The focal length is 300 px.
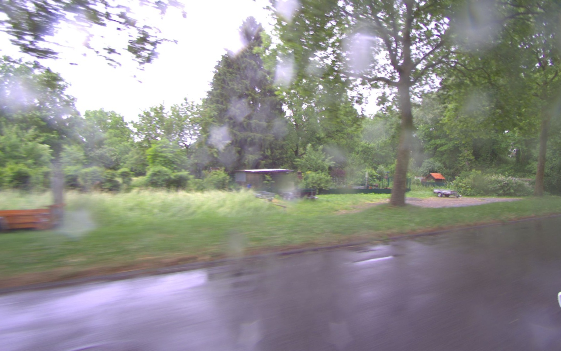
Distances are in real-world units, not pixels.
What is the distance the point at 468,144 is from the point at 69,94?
70152 mm

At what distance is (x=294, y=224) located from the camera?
675 centimetres

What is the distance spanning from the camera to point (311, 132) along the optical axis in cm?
4353

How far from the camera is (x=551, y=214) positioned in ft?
41.0

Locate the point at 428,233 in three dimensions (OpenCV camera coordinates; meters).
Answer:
(4.03, 1.52, 8.08)

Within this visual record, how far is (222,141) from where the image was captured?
34.7 m

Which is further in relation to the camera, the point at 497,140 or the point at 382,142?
the point at 382,142

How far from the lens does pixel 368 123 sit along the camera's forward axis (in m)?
78.8

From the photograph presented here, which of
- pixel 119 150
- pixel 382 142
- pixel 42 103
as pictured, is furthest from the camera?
pixel 382 142

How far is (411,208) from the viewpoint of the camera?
10.5 m

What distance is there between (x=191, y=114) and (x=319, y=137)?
18.0 metres

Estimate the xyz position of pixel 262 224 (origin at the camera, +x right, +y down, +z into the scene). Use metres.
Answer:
(-0.40, 1.05, 6.70)

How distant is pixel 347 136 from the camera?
47.1m

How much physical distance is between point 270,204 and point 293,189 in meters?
7.35

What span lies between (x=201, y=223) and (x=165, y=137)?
81.1 feet

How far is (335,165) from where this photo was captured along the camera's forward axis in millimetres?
43883

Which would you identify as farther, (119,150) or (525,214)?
(119,150)

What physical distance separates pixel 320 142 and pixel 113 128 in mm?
43420

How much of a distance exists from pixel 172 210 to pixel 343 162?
123 ft

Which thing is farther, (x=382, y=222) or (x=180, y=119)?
(x=180, y=119)

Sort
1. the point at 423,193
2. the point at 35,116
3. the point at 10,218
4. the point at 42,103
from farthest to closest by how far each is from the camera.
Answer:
the point at 42,103, the point at 35,116, the point at 423,193, the point at 10,218

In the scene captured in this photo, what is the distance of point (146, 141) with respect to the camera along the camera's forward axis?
1322 inches

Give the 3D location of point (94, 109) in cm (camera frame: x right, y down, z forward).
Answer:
(-3619, -1235, 5835)
